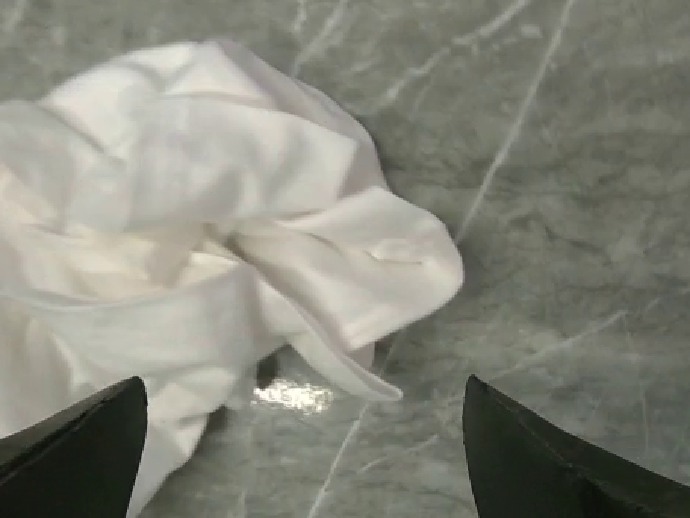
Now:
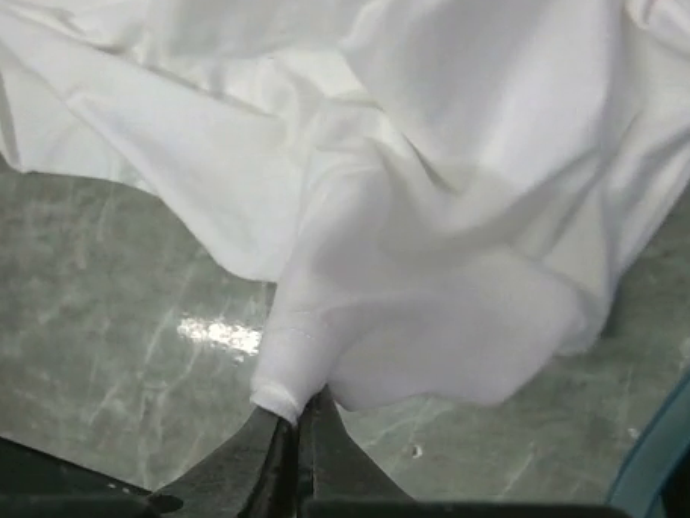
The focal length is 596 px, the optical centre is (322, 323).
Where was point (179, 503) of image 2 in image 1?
on the gripper
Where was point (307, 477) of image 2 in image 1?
on the gripper
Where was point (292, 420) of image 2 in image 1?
on the gripper
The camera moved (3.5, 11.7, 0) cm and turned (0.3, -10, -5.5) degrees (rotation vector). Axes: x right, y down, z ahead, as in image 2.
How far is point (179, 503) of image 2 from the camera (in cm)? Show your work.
Match in image 1: it moves with the camera, so can't triangulate
Depth by eye: about 7.5 cm
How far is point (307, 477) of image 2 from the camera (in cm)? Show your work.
Match in image 1: it moves with the camera, so can't triangulate
Depth by eye: about 8.7 cm
